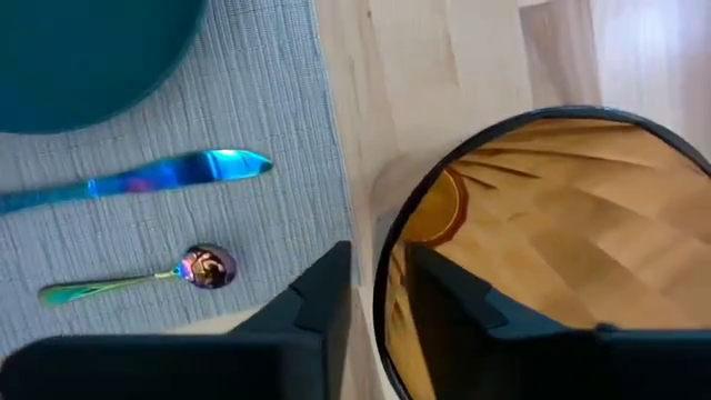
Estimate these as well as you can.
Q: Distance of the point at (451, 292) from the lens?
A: ~0.072 m.
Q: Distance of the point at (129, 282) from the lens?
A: ~0.236 m.
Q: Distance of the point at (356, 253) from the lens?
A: ~0.242 m.
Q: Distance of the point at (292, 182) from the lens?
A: ~0.234 m.
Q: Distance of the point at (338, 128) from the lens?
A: ~0.231 m.
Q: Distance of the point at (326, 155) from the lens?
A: ~0.233 m.
